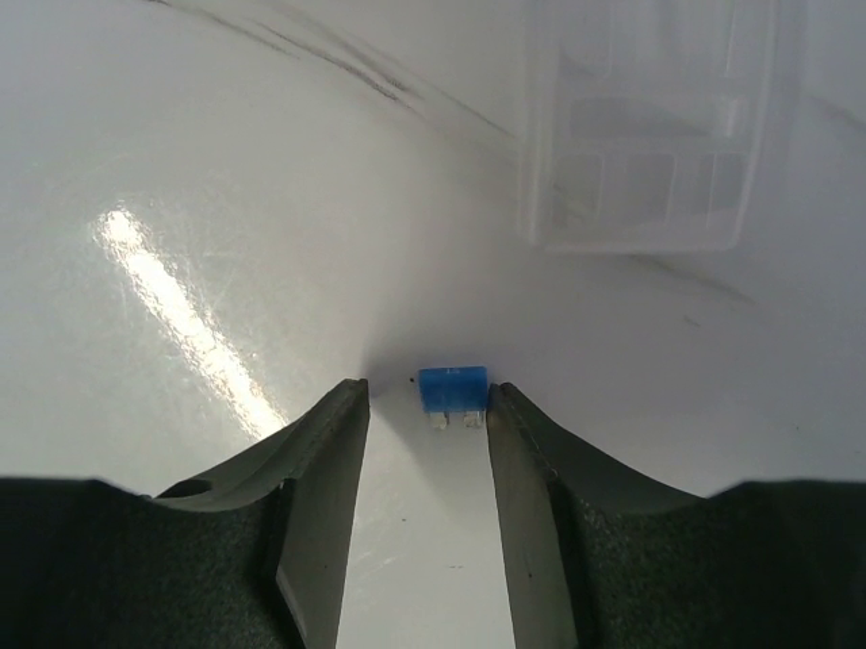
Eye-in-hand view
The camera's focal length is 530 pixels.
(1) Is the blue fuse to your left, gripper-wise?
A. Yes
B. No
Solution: B. No
